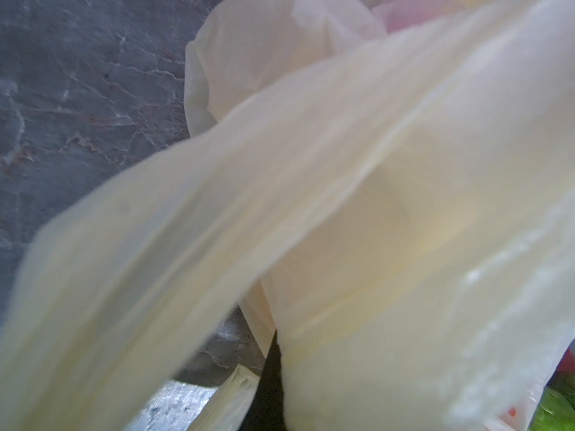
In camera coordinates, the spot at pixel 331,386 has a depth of 0.06 metres.
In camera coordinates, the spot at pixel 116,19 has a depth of 0.10 metres.
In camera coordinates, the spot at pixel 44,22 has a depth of 0.09 metres.
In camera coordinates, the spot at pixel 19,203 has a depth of 0.09 metres.
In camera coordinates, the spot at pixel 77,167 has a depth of 0.09 metres.
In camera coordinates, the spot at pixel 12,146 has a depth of 0.09 metres.
